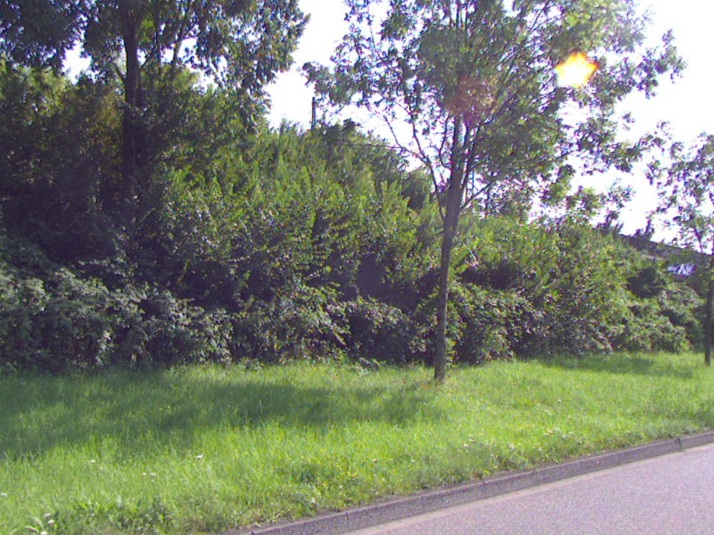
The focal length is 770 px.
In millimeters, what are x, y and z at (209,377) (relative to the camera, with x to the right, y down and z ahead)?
(-2303, 1669, 11899)

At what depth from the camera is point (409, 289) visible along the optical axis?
19567mm

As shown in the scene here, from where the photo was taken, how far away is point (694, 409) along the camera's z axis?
1321 centimetres

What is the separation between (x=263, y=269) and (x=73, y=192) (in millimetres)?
4126

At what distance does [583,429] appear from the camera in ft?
34.2

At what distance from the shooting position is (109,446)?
22.5 feet

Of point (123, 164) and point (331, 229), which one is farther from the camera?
point (331, 229)

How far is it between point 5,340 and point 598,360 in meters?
16.4

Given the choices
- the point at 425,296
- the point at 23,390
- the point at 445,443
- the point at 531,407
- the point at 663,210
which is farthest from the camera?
the point at 663,210

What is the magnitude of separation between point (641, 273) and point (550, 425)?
3011 cm

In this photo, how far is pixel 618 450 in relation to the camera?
9.68 m

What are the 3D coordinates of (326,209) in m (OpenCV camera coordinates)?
(-0.76, -1.31, 18.56)

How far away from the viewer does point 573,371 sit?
18.3 meters

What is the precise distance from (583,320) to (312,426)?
17.2 metres

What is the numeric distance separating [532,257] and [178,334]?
463 inches

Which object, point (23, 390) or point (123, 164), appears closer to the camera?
point (23, 390)

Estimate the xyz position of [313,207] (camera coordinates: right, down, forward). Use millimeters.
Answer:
(-1043, -1331, 18020)

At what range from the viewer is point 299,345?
15.3 m

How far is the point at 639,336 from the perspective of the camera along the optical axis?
28230 mm

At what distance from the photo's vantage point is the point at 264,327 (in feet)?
48.2

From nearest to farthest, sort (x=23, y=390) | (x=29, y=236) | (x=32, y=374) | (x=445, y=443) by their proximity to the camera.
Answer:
(x=445, y=443) → (x=23, y=390) → (x=32, y=374) → (x=29, y=236)

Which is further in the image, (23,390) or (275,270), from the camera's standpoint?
(275,270)

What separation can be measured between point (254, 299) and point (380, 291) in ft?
16.7
